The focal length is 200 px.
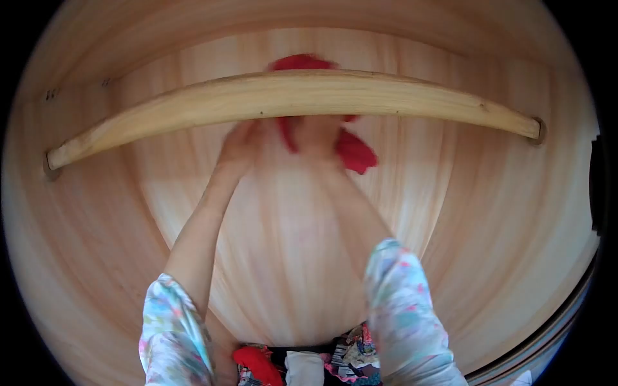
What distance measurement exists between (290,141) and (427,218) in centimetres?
46.7

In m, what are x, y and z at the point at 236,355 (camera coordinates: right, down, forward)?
(-0.347, 0.893, 0.708)

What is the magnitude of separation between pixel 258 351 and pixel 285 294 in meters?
0.615

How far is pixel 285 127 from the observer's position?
34.4cm

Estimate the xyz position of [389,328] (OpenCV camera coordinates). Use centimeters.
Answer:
(9.4, 15.3, 15.7)

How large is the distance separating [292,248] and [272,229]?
8.5cm

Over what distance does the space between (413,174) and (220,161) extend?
435mm

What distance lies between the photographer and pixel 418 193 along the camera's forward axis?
0.469m

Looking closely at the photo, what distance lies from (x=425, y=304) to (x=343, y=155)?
287 millimetres

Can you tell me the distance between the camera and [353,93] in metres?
0.122

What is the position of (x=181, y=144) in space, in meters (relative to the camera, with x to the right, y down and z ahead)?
(-0.266, -0.092, 0.370)

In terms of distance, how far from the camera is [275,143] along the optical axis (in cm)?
37.7

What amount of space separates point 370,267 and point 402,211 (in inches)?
12.83

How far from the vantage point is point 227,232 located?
472 millimetres

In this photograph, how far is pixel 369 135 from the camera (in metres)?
0.392

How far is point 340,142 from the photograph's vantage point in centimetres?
36.5

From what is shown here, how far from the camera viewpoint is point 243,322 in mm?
703

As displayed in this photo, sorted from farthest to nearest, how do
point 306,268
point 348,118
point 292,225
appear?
point 306,268 → point 292,225 → point 348,118

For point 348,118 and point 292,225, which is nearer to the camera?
point 348,118

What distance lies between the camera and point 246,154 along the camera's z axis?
0.920 feet

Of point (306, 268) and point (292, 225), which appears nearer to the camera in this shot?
point (292, 225)

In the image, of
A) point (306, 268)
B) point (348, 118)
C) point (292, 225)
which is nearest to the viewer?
point (348, 118)

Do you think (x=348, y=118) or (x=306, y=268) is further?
(x=306, y=268)
